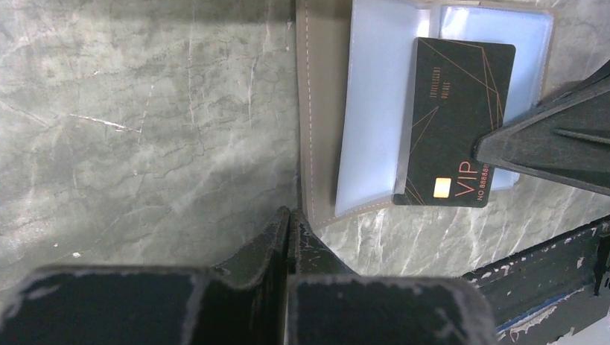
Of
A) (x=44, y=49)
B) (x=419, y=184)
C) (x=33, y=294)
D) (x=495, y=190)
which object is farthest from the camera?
(x=495, y=190)

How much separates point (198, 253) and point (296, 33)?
0.10 m

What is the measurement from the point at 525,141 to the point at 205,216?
158 millimetres

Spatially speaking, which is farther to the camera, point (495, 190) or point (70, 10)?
point (495, 190)

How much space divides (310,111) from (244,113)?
30mm

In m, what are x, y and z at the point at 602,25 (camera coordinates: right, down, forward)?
(0.206, -0.101, 0.222)

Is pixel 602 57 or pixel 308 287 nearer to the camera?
pixel 308 287

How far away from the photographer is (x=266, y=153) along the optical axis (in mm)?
141

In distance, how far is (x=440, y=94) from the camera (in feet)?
0.53

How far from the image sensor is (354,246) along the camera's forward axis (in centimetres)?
17.6

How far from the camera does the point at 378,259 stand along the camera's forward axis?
0.19 meters

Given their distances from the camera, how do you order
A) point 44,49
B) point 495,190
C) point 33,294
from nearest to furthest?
1. point 33,294
2. point 44,49
3. point 495,190

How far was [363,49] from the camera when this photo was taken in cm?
14.5

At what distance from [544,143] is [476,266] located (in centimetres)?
10.9

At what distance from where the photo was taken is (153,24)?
0.11 meters

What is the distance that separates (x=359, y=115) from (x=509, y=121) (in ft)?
0.30

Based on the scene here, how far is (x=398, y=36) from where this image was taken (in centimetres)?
15.0

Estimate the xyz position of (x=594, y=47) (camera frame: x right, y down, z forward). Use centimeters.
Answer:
(20.3, -8.7, 22.4)

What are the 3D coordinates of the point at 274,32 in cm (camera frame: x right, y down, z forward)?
(-1.2, -5.6, 13.0)

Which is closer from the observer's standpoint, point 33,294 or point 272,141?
point 33,294

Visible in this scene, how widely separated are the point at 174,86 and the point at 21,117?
48mm

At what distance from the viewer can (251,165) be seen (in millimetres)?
140

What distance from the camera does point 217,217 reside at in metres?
0.14
